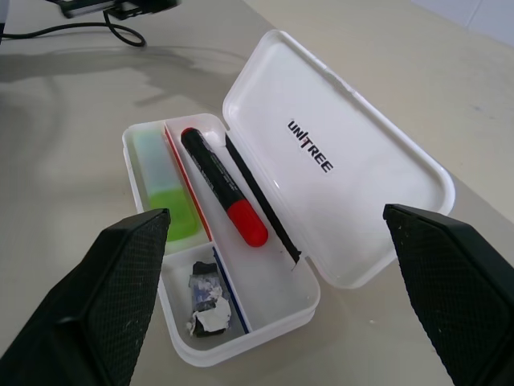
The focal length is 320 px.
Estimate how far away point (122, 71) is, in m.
0.386
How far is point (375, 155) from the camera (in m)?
0.186
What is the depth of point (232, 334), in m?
0.174
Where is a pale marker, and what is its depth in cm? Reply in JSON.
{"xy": [165, 190], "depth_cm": 24.2}
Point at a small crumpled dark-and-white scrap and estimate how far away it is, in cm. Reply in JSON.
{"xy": [203, 299], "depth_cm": 17.8}
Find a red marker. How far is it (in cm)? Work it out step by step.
Position in the image: (222, 183)
Edge pixels: (214, 194), (233, 181)
Apparent size = √((233 − 214)² + (194 − 181)²) = 23 px
Physical size ≈ 1.8 cm
Distance = focal length × physical size / apparent size = 320 × 1.8 / 23 = 25.0 cm
